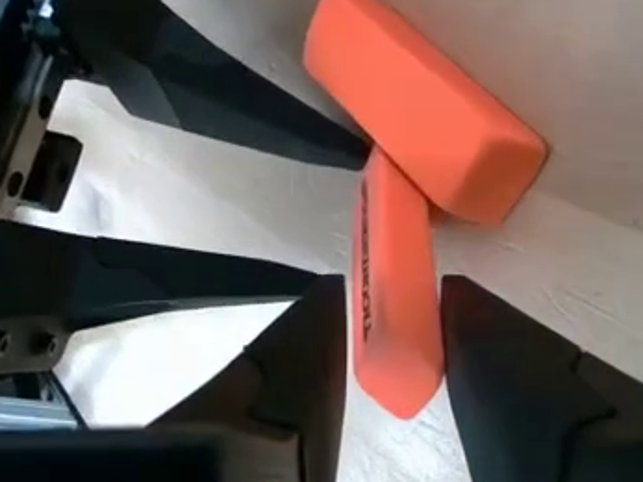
What's the distance between the gripper's fingertips and the printed orange eraser? -> 5 millimeters
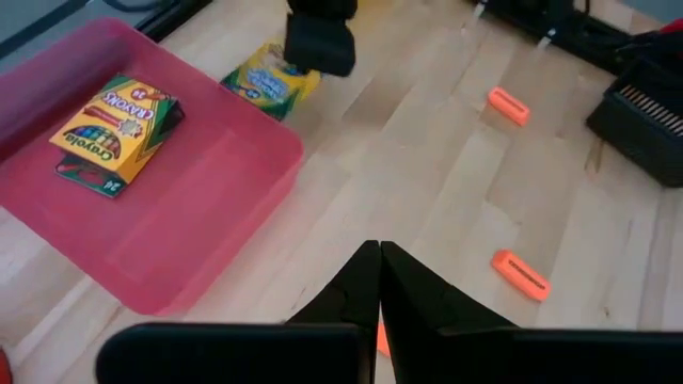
What's the distance between the gripper's fingertips and the crayon box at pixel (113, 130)? -> 329 millimeters
